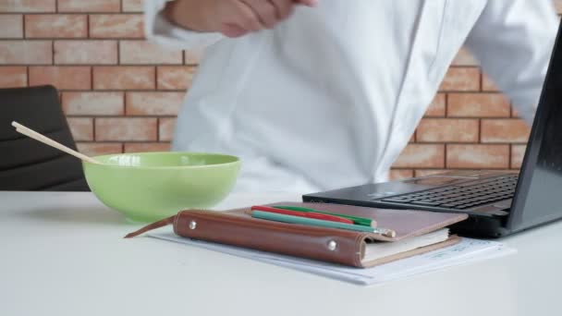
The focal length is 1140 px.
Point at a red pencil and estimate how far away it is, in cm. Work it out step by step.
Location: (302, 214)
Edge pixels: (251, 207), (352, 221)
Size in pixels = sqrt((352 - 251)^2 + (221 - 207)^2) = 102 px
Actual size: about 9.1 cm
Depth = focal length * actual size / size in pixels = 1140 * 9.1 / 102 = 101.7 cm
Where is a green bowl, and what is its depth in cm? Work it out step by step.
Location: (162, 181)
Edge pixels: (90, 185), (236, 177)
Size in pixels = sqrt((236 - 90)^2 + (185 - 177)^2) = 146 px
Actual size: about 14.9 cm
Depth = focal length * actual size / size in pixels = 1140 * 14.9 / 146 = 116.3 cm
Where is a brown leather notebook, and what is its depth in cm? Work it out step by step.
Location: (320, 238)
Edge pixels: (131, 233), (458, 238)
Size in pixels = sqrt((458 - 131)^2 + (238 - 233)^2) = 327 px
Actual size: about 28.9 cm
Depth = focal length * actual size / size in pixels = 1140 * 28.9 / 327 = 100.8 cm
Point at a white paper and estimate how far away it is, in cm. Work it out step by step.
Location: (365, 275)
Edge pixels: (149, 234), (515, 250)
Size in pixels = sqrt((515 - 149)^2 + (250 - 234)^2) = 366 px
Actual size: about 31.5 cm
Depth = focal length * actual size / size in pixels = 1140 * 31.5 / 366 = 98.1 cm
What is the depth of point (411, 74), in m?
1.641
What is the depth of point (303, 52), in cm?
162.3
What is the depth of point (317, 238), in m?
0.962
